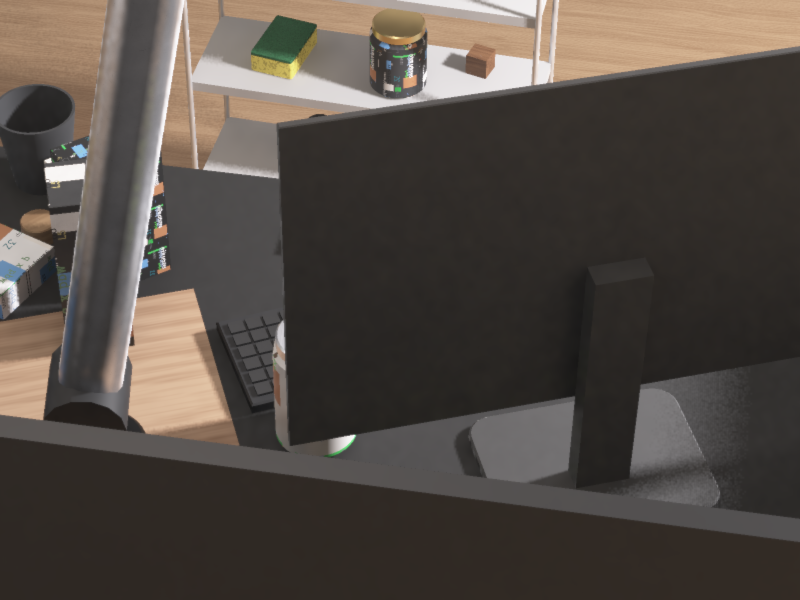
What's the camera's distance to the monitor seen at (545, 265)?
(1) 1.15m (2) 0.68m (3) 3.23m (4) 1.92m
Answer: (4)
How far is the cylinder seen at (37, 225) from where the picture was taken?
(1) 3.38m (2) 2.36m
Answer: (2)
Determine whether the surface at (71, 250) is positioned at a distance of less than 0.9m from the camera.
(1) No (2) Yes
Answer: (1)
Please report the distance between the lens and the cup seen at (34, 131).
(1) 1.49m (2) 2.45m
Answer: (2)
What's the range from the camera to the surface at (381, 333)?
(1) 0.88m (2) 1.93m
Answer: (2)
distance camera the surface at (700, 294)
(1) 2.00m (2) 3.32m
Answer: (1)
